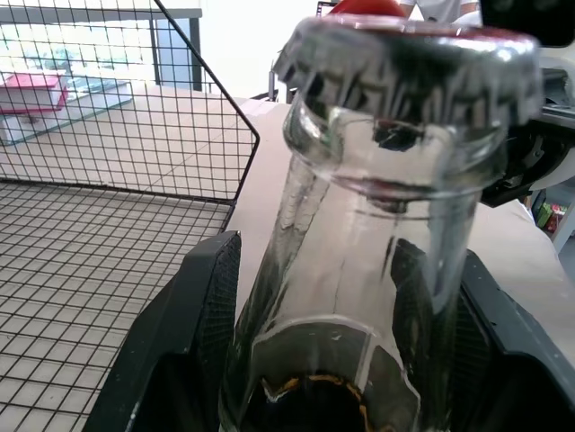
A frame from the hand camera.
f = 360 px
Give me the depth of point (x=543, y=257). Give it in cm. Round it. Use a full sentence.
The distance between the lens and point (x=543, y=257) is 31 cm.
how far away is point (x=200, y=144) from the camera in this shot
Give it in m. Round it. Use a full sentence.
Point (x=200, y=144) has a depth from the camera of 0.48 m.
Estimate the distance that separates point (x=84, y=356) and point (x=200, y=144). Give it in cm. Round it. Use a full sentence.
The segment joining point (x=84, y=356) and point (x=200, y=144) has a length of 33 cm.
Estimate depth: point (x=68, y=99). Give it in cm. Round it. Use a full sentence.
Point (x=68, y=99) is at a depth of 53 cm.
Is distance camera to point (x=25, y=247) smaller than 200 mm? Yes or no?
no
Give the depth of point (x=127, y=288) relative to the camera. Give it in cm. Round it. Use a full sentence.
The camera is separated from point (x=127, y=288) by 24 cm.
